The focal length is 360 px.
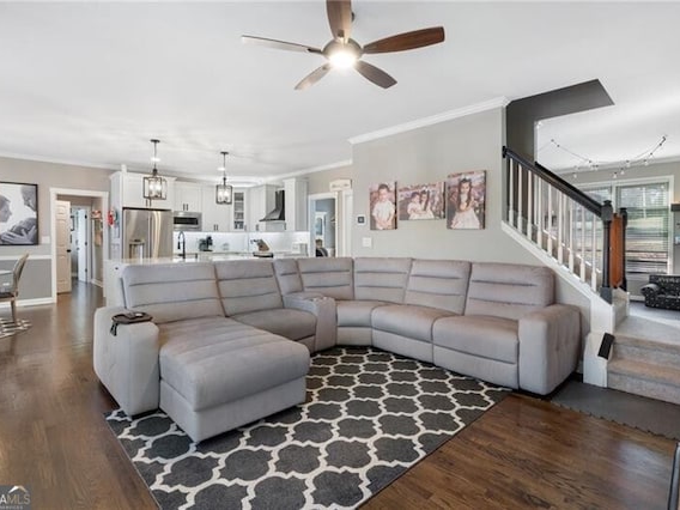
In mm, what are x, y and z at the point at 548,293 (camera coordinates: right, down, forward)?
(1952, 363, 3355)

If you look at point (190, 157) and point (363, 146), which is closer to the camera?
point (363, 146)

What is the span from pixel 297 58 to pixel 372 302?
271cm

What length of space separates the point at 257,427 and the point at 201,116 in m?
3.71

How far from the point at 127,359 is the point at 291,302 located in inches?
73.2

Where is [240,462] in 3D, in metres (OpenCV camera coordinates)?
(-0.56, 1.17, 2.03)

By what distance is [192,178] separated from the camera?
881 cm

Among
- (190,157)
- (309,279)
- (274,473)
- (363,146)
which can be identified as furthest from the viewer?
(190,157)

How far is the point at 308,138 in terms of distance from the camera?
5512 millimetres

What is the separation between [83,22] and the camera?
247cm

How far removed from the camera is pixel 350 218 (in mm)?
7461

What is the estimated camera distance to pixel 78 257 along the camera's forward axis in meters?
10.2

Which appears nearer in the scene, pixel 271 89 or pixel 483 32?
pixel 483 32

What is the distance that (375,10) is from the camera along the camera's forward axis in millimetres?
2350

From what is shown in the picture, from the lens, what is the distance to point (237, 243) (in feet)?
30.6

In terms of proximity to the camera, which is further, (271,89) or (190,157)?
(190,157)

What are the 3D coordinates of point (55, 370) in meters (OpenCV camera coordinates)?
(-2.65, 1.08, 3.36)

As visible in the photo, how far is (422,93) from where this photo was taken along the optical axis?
374cm

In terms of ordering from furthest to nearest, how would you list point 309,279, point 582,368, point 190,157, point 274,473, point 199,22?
point 190,157 > point 309,279 > point 582,368 > point 199,22 > point 274,473

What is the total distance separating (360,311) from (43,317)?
16.5ft

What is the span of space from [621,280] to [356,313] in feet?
10.6

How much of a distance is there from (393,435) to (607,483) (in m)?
1.13

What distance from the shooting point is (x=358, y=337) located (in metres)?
4.02
